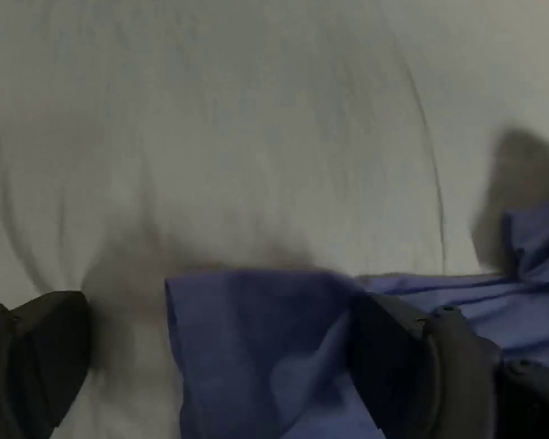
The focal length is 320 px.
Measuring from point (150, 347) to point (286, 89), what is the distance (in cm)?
10.7

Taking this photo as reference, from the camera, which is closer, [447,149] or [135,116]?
[135,116]

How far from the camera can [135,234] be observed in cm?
9.6

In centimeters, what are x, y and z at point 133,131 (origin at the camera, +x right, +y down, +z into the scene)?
(-5.1, -3.1, 10.4)

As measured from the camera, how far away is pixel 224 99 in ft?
0.374

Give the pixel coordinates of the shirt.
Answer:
(264, 360)

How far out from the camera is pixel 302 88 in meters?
0.122

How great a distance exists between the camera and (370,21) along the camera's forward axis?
0.466ft

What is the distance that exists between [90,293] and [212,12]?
0.131 metres

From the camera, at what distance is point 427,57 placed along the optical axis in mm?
143

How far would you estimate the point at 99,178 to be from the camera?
3.86 inches

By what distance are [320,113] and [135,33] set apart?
90 mm

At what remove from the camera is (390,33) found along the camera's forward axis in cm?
14.2

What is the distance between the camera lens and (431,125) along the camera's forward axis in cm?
13.1

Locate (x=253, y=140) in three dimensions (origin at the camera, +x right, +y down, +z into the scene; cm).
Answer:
(-0.7, -2.8, 11.2)
